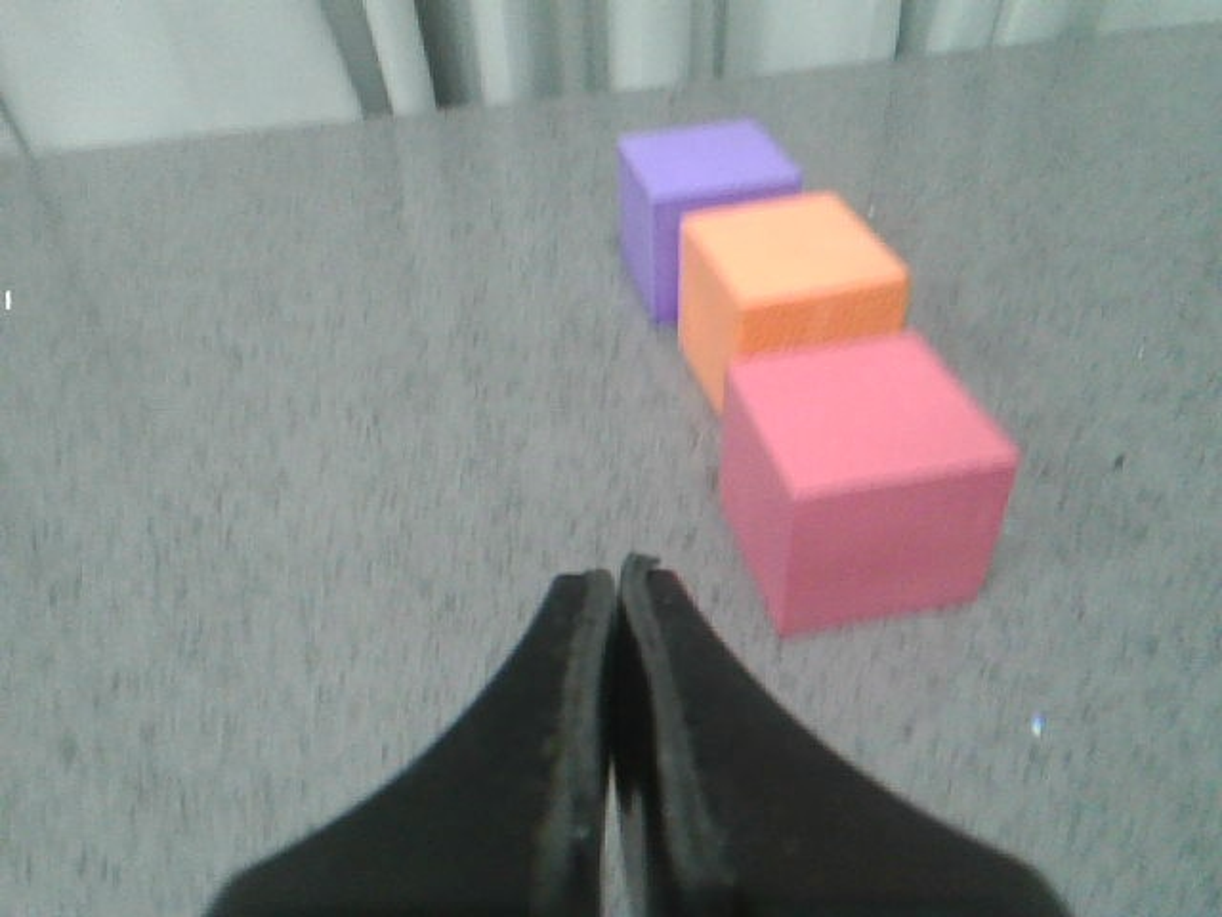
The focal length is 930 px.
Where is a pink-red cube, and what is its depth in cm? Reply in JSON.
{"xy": [867, 476], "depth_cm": 23.1}
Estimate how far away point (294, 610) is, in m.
0.281
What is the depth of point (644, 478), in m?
0.319
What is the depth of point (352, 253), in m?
0.449
